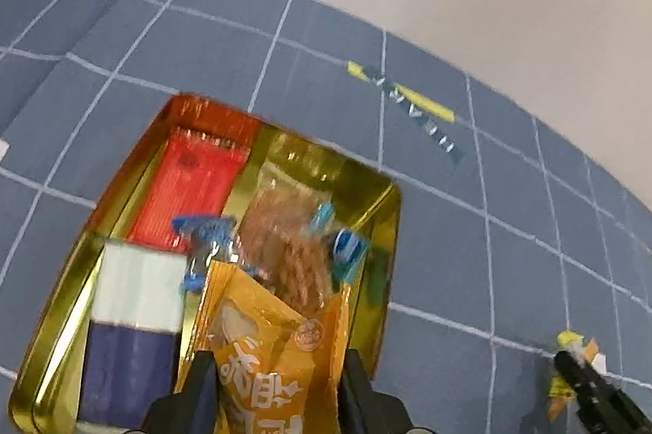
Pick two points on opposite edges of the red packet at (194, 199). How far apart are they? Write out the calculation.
Actual span ≈ 5.3 cm
Edge pixels: (150, 180), (221, 211)
Apparent span = sqrt((221 - 150)^2 + (211 - 180)^2) = 77 px
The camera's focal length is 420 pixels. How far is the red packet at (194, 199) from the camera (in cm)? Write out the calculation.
Distance from the camera = focal length * actual span / apparent span = 420 * 5.3 / 77 = 28.9 cm
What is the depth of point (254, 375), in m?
0.111
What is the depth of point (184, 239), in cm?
25.6
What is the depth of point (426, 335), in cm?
30.1
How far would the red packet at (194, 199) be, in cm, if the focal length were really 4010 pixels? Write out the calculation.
Distance from the camera = focal length * actual span / apparent span = 4010 * 5.3 / 77 = 276.0 cm
